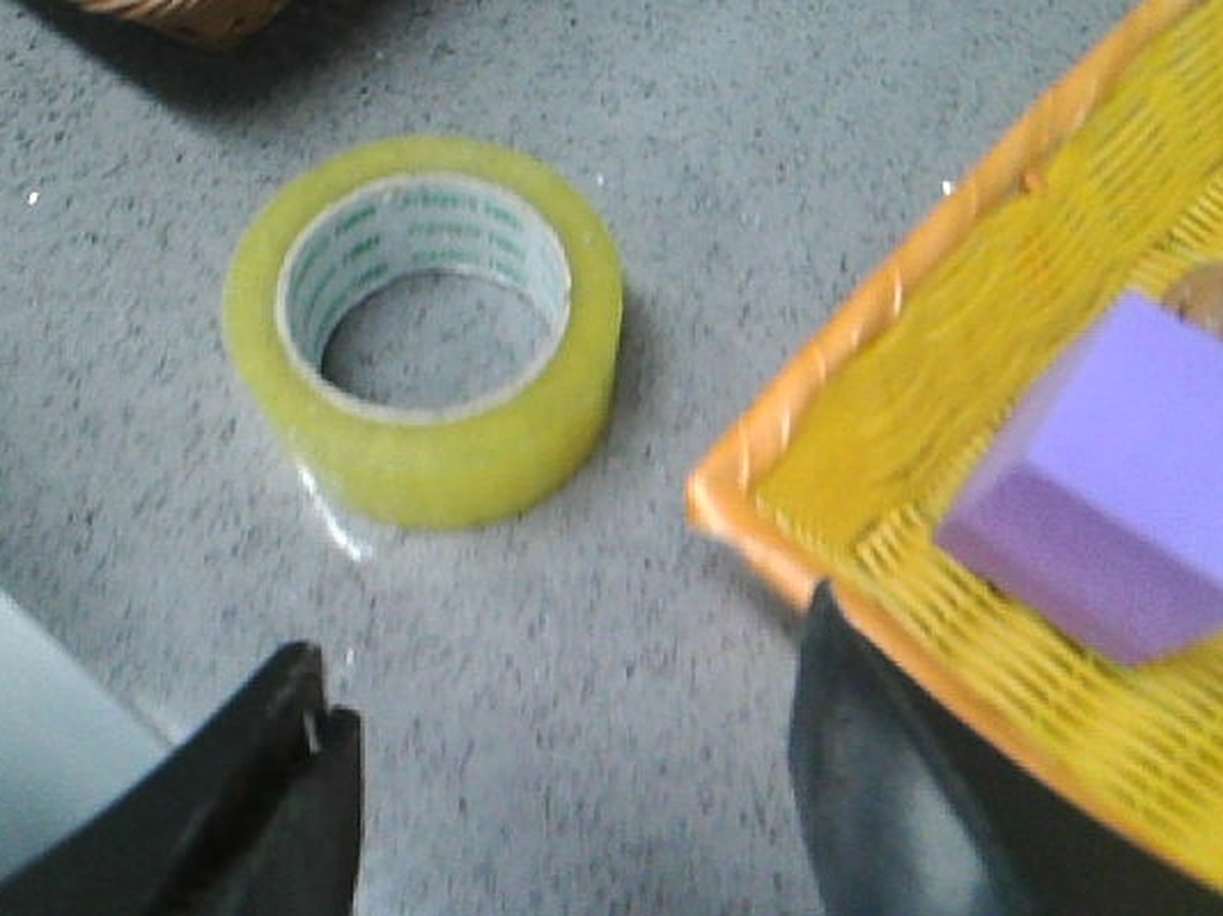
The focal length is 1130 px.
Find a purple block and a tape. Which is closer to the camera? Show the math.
Purple block: pixel (1120, 508), depth ≈ 25.4 cm
Tape: pixel (398, 210), depth ≈ 34.1 cm
Depths: 25.4 < 34.1
Closer: purple block
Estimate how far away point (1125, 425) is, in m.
0.263
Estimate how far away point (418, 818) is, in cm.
29.8
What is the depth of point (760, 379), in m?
0.355
